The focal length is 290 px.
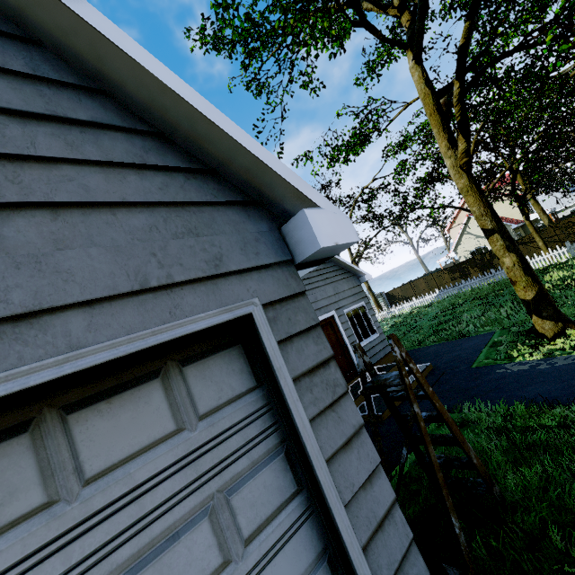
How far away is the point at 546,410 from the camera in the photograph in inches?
169

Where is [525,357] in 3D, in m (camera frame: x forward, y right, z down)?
(6.72, 5.56, 1.63)

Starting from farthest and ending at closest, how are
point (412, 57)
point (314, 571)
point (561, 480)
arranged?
point (412, 57), point (561, 480), point (314, 571)

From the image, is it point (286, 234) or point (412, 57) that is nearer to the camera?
point (286, 234)

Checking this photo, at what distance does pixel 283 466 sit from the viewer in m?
1.65

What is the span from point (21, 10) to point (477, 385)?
8.12 m

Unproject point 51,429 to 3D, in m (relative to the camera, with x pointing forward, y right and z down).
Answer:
(1.14, -0.93, 0.56)

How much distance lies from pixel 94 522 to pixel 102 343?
0.68m

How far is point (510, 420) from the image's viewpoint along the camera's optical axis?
4508 mm

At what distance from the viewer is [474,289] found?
1903 cm

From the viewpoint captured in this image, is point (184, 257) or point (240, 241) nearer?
point (184, 257)

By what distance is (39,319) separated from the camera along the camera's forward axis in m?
1.14

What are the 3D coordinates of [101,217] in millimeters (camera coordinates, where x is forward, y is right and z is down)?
(1440, -930, -349)

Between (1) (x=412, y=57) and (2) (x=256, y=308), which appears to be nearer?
(2) (x=256, y=308)

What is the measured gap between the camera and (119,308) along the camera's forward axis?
52.1 inches

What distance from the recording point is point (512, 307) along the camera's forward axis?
11031mm

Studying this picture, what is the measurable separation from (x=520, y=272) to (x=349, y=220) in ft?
24.1

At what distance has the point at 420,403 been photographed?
21.4 feet

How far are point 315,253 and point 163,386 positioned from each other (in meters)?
1.26

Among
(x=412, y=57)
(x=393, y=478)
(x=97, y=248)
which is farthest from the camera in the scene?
(x=412, y=57)

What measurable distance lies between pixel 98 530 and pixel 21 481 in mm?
343

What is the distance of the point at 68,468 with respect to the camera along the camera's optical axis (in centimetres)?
113

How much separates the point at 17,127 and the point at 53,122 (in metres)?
0.16
